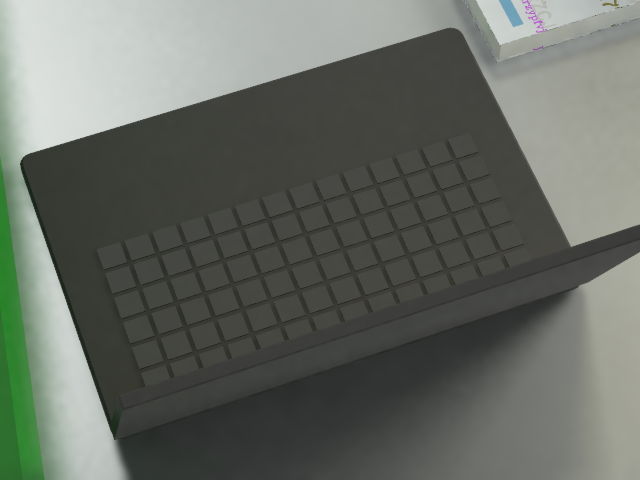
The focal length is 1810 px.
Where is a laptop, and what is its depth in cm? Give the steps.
Position in the image: (298, 230)
Endpoints: (66, 299), (520, 148)
Apparent size = sqrt((520 - 66)^2 + (299 - 148)^2) = 478 px
True size: about 32.0 cm
Distance = focal length * true size / apparent size = 1810 * 32.0 / 478 = 121.2 cm
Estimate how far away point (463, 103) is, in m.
1.239
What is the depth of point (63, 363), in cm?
115.1
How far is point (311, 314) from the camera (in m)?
1.156
